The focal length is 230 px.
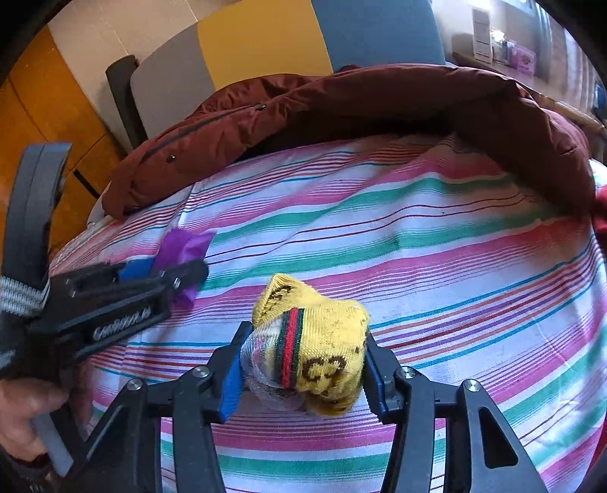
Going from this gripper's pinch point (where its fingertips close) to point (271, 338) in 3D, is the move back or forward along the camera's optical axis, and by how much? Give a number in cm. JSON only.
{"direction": "back", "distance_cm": 4.3}

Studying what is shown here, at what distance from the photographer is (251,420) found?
11.3cm

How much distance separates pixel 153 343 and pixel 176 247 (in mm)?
81

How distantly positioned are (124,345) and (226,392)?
186mm

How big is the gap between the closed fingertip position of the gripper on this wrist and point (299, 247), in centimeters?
6.3

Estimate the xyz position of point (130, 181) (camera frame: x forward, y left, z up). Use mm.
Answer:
(224, 220, 108)

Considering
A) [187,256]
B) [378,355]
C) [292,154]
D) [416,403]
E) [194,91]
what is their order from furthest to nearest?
[194,91] > [292,154] > [187,256] > [378,355] > [416,403]

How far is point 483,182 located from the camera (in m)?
0.154

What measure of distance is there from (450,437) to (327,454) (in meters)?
0.069

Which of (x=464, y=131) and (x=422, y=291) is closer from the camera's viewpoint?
(x=422, y=291)

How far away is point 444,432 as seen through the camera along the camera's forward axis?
8.3 centimetres

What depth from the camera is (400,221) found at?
153 mm

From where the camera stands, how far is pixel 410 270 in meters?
0.138

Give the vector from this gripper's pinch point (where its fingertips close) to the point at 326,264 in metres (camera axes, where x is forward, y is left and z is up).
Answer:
(0.026, -0.015, 0.038)

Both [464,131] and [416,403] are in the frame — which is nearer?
[416,403]

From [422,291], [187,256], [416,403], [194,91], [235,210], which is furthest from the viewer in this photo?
[194,91]

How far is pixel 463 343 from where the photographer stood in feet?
0.350

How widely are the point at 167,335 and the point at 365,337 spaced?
0.485 feet

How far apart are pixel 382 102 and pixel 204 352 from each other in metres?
0.262

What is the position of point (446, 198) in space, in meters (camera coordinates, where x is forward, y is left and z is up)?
(0.157, -0.115, 0.055)

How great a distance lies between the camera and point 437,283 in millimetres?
129

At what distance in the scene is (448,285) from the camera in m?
0.126

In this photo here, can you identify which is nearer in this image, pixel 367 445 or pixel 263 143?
pixel 367 445

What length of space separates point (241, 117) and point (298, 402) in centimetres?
27.3

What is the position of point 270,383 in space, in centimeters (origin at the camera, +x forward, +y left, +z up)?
(8.2, 1.2, -4.6)

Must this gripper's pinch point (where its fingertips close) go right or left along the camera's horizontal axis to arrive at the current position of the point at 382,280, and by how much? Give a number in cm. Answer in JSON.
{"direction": "right", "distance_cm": 4.8}

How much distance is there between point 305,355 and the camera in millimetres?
79
